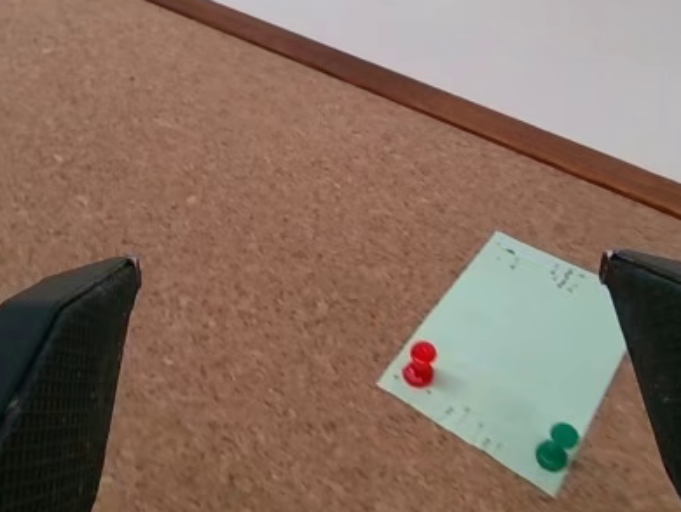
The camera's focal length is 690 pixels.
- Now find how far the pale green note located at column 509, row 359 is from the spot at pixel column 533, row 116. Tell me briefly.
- Estimated: 14.2 cm.
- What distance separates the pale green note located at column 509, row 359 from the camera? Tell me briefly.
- About 19.0 cm from the camera.
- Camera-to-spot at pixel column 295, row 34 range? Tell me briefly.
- Maybe 30.1 cm.
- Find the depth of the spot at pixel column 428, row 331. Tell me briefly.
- 19.4 cm, roughly.
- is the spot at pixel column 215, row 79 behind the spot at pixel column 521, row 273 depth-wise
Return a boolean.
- true
